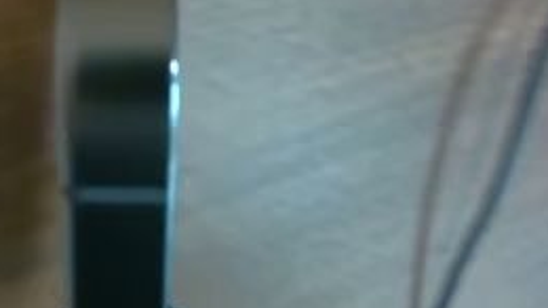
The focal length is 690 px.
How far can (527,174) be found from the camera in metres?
0.273

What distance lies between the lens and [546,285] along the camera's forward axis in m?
0.360

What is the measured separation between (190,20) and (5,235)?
2.17 inches

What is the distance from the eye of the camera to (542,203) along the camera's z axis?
0.976 ft

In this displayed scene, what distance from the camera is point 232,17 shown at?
5.36 inches

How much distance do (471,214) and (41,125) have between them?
0.179 metres

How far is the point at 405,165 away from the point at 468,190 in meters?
0.047

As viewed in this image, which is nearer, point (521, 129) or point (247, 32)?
point (247, 32)

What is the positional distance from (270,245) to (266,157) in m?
0.032

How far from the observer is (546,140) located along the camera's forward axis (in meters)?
0.267

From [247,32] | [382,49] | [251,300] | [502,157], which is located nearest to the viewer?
[247,32]

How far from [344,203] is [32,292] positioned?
0.094m

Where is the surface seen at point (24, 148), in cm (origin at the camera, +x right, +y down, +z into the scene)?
(-4.5, -0.1, 11.9)

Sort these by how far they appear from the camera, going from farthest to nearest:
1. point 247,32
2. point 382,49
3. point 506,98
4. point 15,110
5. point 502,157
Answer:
point 502,157, point 506,98, point 382,49, point 247,32, point 15,110

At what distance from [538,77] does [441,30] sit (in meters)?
0.064

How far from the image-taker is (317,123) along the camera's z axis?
0.173 meters

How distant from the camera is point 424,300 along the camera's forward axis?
0.277 metres

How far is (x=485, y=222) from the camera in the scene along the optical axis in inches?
10.77

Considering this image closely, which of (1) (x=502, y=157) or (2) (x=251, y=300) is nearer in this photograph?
(2) (x=251, y=300)

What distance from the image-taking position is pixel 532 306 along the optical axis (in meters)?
0.365

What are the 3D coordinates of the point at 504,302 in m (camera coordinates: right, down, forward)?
(0.099, 0.065, 0.336)

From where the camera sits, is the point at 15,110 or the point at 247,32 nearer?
the point at 15,110

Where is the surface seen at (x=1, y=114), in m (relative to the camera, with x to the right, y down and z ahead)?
(-0.047, -0.007, 0.112)
